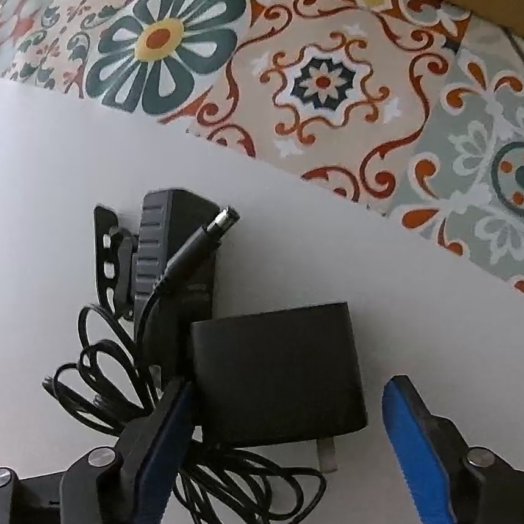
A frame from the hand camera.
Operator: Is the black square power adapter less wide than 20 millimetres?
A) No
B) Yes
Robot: A) No
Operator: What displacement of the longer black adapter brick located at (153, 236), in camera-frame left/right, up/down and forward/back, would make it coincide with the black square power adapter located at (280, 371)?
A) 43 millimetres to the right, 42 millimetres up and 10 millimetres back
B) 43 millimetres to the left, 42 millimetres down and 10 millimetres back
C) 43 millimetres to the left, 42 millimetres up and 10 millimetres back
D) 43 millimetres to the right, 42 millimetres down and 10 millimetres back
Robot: D) 43 millimetres to the right, 42 millimetres down and 10 millimetres back
